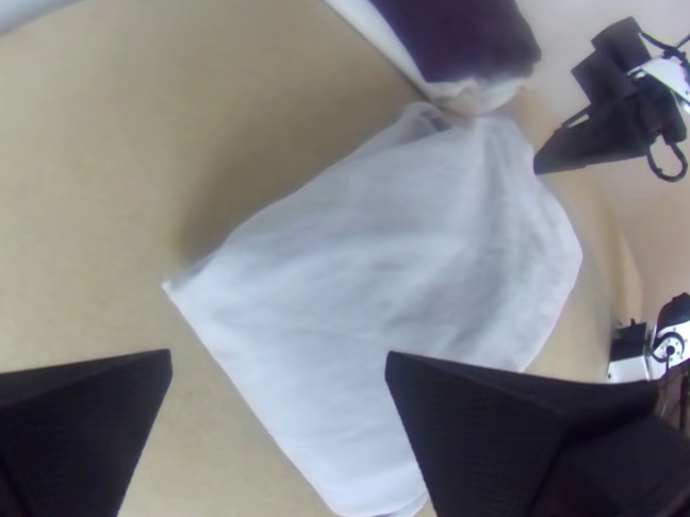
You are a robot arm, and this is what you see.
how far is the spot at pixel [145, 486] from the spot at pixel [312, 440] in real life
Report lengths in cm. 8.8 centimeters
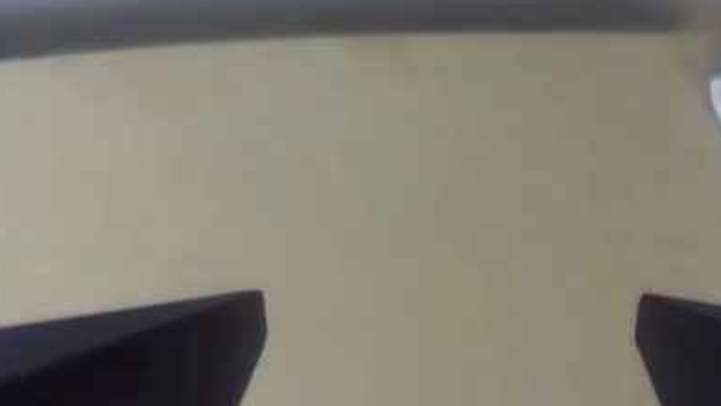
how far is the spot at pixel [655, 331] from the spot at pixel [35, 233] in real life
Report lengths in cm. 29.3 centimeters
